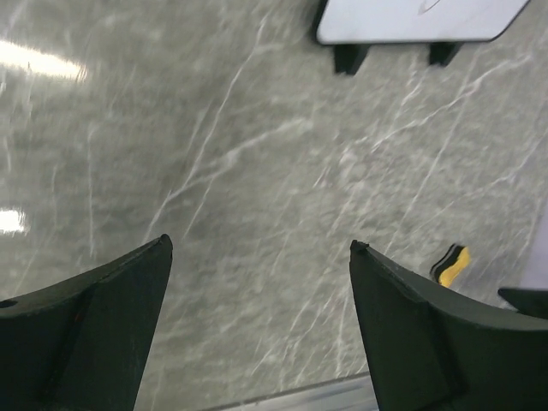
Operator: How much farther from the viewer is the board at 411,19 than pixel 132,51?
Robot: 8cm, approximately.
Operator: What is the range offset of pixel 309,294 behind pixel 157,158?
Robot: Pixel 309,294 is farther by 12cm.
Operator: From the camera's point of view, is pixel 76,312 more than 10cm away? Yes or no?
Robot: No
